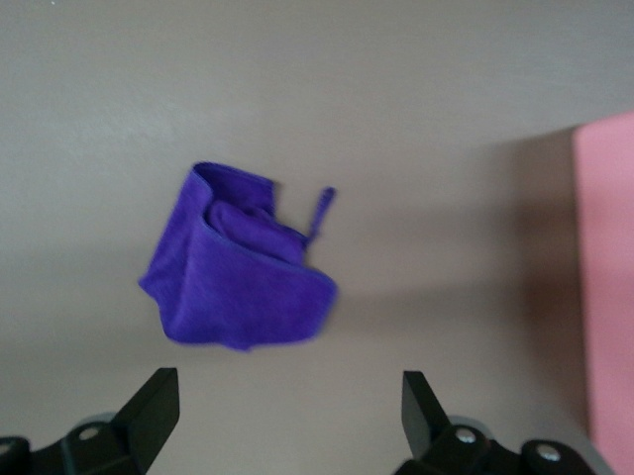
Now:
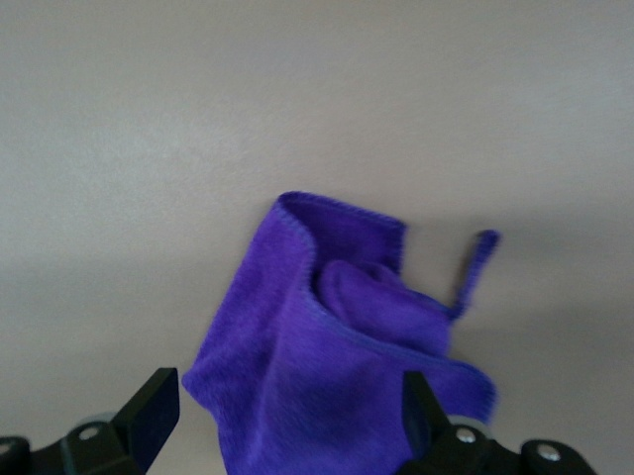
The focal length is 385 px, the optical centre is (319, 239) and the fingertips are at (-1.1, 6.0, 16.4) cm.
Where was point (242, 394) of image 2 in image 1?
[174, 287]
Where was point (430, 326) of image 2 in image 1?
[287, 244]
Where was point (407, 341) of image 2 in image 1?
[272, 253]
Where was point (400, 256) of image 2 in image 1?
[272, 203]
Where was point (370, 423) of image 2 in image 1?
[248, 300]
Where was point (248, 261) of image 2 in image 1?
[177, 205]
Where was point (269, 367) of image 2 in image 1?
[187, 268]
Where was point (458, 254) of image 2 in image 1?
[310, 202]
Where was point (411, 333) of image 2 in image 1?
[275, 249]
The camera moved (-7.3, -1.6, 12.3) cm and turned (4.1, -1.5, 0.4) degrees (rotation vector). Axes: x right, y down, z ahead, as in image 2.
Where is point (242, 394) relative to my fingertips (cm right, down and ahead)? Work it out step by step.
Match in image 1: (174, 287)
Lens distortion: small
Corrected for the turn = (174, 287) rotated by (-4.1, 1.5, -0.4) degrees = (184, 316)
Shift in y = 316 - 394 = -78 px
Pixels from centre = 316 - 239 = 77 px
Depth = (focal length * move down - pixels from centre * move ahead) / shift = (385 * (-1.6) - 77 * 12.3) / (-78) = (-616 - 947.1) / (-78) = -1563.1 / (-78) = 20.0 cm
Right of the camera = (x - centre x) * depth / focal length = (242 - 319) * 20.0 / 385 = -4.0 cm
Down from the camera = (y - centre y) * depth / focal length = (394 - 239) * 20.0 / 385 = 8.1 cm
From the fingertips = (right, down, depth) - fingertips = (-4.0, 8.1, 20.0) - (-1.1, 6.0, 16.4) = (-2.9, 2.1, 3.6) cm
If I closed now, would that point be between the fingertips? no
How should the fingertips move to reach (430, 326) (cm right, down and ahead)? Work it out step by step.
Match in image 1: (287, 244)
Lens distortion: small
Corrected for the turn = (287, 244) rotated by (-4.1, 1.5, -0.4) degrees = (297, 272)
Shift in x = 297 - 430 = -133 px
Pixels from centre = 297 - 319 = -22 px
Depth = (focal length * move right - pixels from centre * move ahead) / shift = (385 * (-7.3) - (-22) * 12.3) / (-133) = (-2810.5 - (-270.6)) / (-133) = -2539.9 / (-133) = 19.1 cm
Right of the camera = (x - centre x) * depth / focal length = (430 - 319) * 19.1 / 385 = 5.5 cm
Down from the camera = (y - centre y) * depth / focal length = (326 - 239) * 19.1 / 385 = 4.3 cm
From the fingertips = (right, down, depth) - fingertips = (5.5, 4.3, 19.1) - (-1.1, 6.0, 16.4) = (6.6, -1.7, 2.7) cm
If I closed now, would that point be between the fingertips? no
